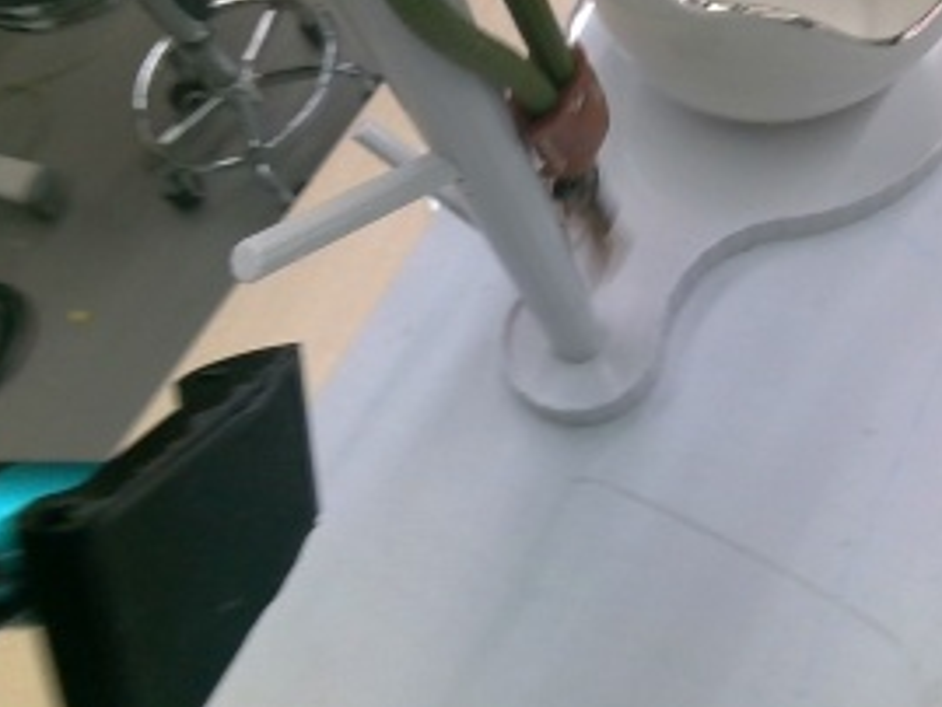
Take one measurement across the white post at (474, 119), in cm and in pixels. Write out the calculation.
True span ≈ 1.7 cm
Edges: (432, 146), (503, 101)
Apparent span = √((503 - 432)² + (146 - 101)²) = 84 px
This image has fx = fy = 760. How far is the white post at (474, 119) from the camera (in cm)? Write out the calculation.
Depth = focal length × true span / apparent span = 760 × 1.7 / 84 = 15.4 cm
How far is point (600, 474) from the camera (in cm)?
26.7
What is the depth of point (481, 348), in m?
0.294
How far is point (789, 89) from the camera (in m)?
0.247
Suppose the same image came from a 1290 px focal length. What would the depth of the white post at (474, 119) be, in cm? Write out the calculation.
Depth = focal length × true span / apparent span = 1290 × 1.7 / 84 = 26.1 cm
